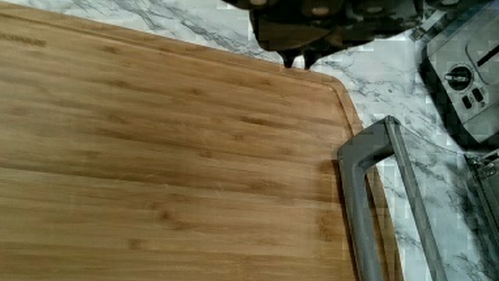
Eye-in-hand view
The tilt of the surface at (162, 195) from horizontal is 2 degrees.
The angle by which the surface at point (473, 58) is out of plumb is 1 degree.
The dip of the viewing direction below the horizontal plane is 52 degrees.
